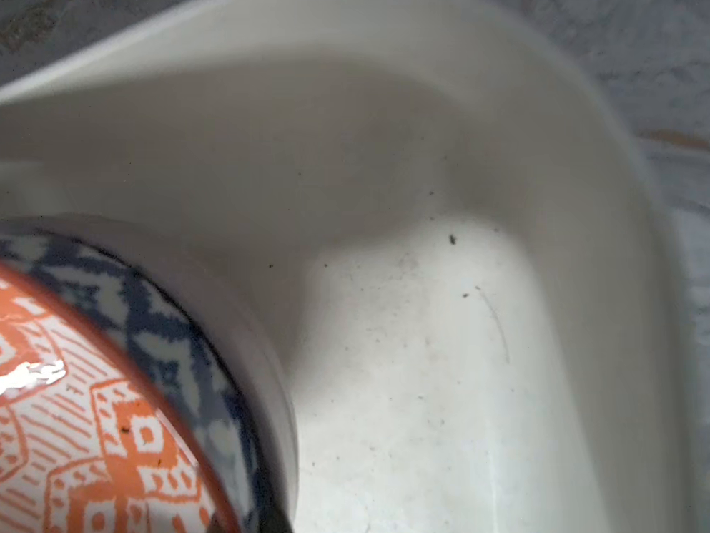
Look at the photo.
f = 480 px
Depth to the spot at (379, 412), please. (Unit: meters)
Approximately 0.153 m

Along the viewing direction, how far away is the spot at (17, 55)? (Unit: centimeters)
Approximately 16.4 cm

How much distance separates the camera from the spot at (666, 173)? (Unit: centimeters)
Approximately 13.4 cm

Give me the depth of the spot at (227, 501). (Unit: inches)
Approximately 2.8 in

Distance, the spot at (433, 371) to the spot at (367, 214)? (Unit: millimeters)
Approximately 47 mm

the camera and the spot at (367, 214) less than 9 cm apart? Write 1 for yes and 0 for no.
0

